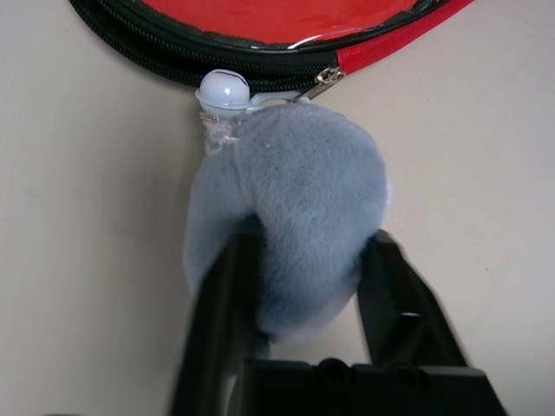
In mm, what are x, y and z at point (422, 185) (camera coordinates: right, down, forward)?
(80, -14, 191)

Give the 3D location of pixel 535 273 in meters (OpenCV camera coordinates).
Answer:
(0.142, 0.035, 0.189)

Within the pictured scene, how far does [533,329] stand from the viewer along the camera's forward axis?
0.188 metres

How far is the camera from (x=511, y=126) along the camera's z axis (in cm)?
19.2

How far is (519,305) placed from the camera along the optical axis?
0.189m

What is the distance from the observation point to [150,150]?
177mm

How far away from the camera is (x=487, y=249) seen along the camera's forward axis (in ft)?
0.622

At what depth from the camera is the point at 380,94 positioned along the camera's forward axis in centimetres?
19.1

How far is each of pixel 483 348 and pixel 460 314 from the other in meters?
0.023

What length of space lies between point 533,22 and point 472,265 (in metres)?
0.140

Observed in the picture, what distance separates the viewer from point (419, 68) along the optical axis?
0.191 meters

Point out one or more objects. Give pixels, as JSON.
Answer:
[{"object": "white fluffy ball", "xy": [295, 209]}]

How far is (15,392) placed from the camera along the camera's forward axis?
0.579ft

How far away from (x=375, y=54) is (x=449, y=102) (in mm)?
51

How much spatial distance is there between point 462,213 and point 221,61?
0.151 metres
